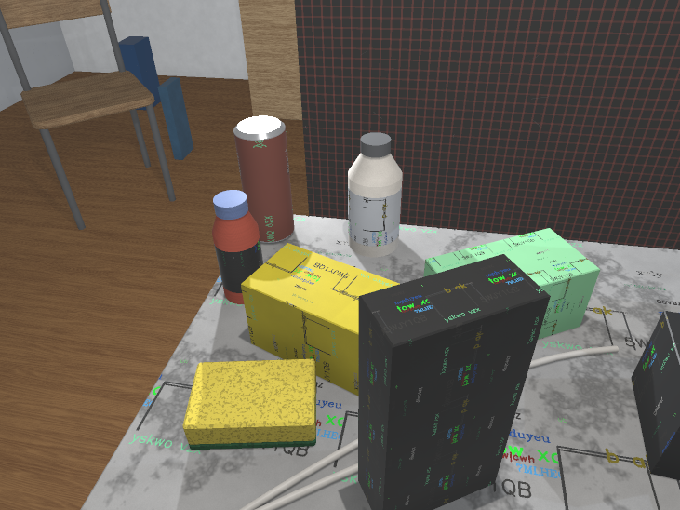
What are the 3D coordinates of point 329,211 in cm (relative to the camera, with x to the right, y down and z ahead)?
(-1.9, -7.9, 95.1)

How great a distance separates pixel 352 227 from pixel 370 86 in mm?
329

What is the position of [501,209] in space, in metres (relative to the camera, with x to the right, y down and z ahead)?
(0.271, -0.076, 0.880)

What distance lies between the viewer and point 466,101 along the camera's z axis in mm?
782

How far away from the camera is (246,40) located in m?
2.68

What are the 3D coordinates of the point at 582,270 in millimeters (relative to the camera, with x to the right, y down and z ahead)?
(201, 13, 437)

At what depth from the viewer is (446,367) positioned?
25.8 centimetres

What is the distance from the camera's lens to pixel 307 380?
0.40 metres

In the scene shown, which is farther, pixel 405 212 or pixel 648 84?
pixel 405 212

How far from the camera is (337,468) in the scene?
1.229 ft

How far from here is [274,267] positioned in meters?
0.44

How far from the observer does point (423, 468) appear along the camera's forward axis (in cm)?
31.1

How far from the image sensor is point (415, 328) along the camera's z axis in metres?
0.24

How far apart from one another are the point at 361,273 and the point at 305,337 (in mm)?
70

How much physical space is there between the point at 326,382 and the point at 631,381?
249 millimetres

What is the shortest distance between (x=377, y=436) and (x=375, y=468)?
35mm

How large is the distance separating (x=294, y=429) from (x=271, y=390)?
0.117ft

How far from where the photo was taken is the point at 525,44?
71.9 centimetres

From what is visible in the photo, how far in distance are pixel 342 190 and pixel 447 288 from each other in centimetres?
67.0

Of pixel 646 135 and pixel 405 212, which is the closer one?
pixel 646 135
